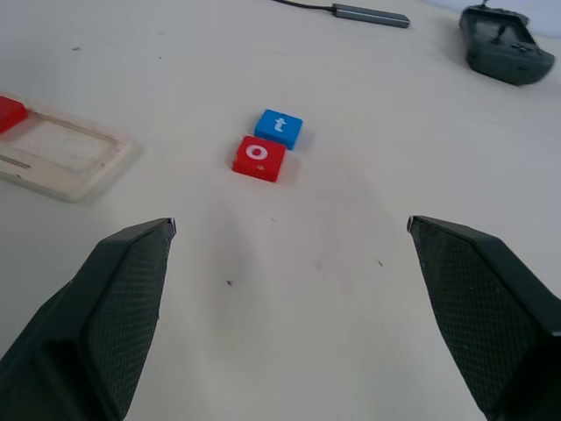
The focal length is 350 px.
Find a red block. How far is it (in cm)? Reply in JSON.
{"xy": [259, 157], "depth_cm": 23.4}
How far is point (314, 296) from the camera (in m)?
0.183
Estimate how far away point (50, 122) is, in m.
0.233
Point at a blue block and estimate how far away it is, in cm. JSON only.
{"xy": [279, 127], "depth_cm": 25.7}
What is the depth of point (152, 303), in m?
0.085
